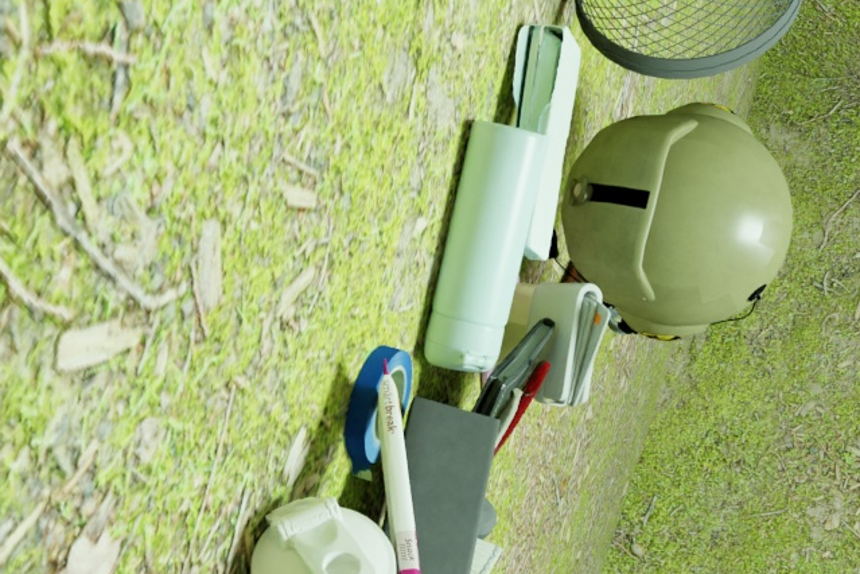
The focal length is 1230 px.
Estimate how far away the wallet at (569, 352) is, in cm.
117.9
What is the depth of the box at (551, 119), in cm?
108.7
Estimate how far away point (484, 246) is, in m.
0.998
